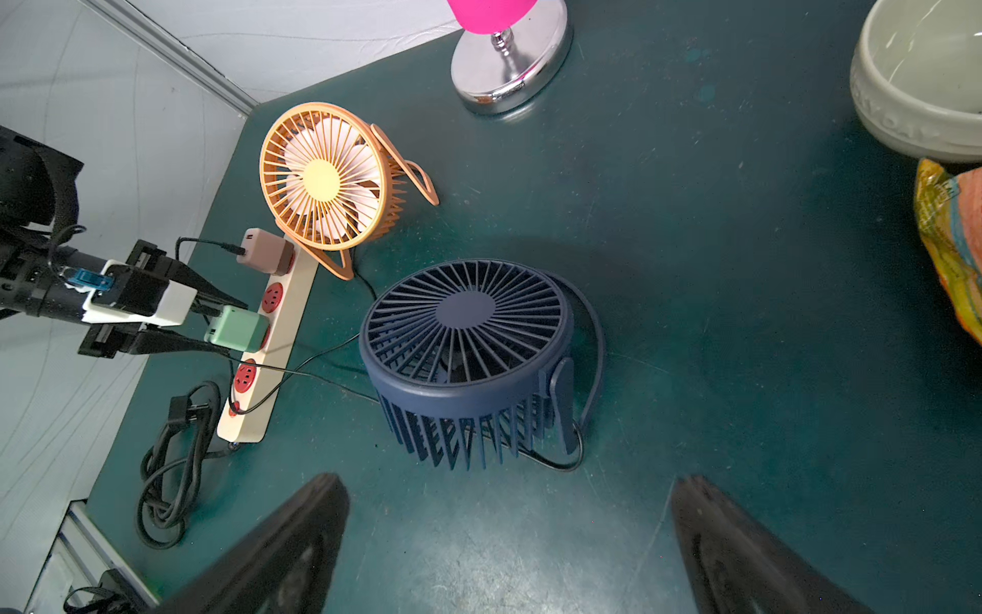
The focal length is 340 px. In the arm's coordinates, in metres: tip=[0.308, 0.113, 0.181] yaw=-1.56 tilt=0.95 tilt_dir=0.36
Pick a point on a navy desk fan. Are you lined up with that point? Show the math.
Navy desk fan: at (468, 340)
Where the gripper would land, going straight down: (607, 475)
Error right in the image ≈ -0.052 m
Error up in the image ≈ 0.067 m
Image right, in the arm's axes = (cos(yaw), sin(yaw)) = (cos(-1.56), sin(-1.56)) = (0.011, -1.000)
Image up, in the arm's axes = (-sin(yaw), cos(yaw)) = (1.000, 0.011)
Move = error right * image right + error up * image up = -0.052 * (0.011, -1.000) + 0.067 * (1.000, 0.011) = (0.066, 0.053) m
New position = tip + move = (0.308, 0.113) + (0.066, 0.053) = (0.374, 0.166) m
Length of the move = sqrt(0.066^2 + 0.053^2) = 0.085 m
Lined up (within 0.02 m)? 0.085 >= 0.02, so no
